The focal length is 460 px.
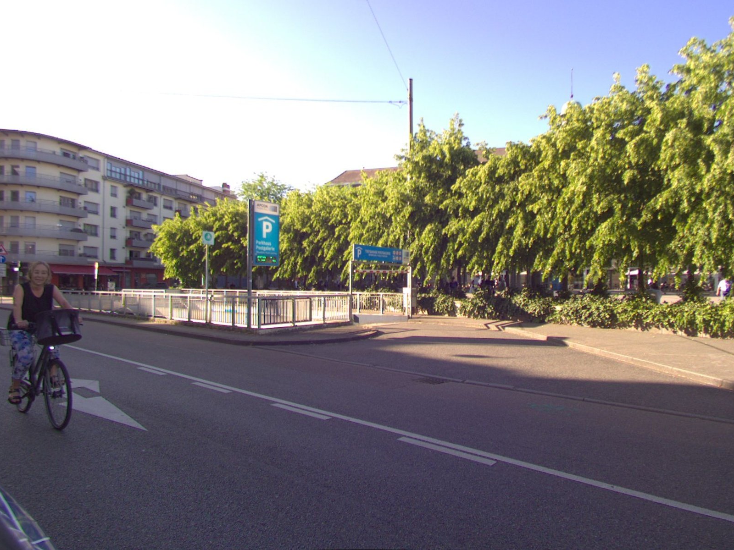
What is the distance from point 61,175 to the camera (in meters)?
55.1

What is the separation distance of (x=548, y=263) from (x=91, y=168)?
62.1 meters

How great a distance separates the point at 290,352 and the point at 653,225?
12666mm

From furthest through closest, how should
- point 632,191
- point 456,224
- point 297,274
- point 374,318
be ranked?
point 297,274 → point 374,318 → point 456,224 → point 632,191

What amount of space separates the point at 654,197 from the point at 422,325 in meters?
8.87

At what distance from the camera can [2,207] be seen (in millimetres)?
50073

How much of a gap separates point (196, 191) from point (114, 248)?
2030 cm

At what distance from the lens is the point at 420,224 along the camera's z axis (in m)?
19.6

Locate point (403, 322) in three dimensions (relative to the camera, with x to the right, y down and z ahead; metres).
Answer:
(1.58, 1.98, 19.45)

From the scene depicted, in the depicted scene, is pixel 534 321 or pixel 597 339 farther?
pixel 534 321

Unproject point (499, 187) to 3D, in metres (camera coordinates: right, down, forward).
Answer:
(4.83, -3.10, 16.66)

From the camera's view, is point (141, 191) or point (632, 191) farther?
point (141, 191)

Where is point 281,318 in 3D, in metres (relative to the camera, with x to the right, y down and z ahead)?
(-2.61, 1.31, 14.00)

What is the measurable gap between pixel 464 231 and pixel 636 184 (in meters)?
6.05

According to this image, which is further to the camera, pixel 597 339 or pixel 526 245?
pixel 526 245

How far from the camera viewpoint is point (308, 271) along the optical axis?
28.7 meters

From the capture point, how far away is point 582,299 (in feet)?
49.9

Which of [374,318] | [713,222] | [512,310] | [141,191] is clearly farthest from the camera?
[141,191]

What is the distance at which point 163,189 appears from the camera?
71.4m

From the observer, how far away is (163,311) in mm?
17176

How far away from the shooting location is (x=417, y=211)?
19.6 meters

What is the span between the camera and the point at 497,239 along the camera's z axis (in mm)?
16947

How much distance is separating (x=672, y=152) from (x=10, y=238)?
62.1m
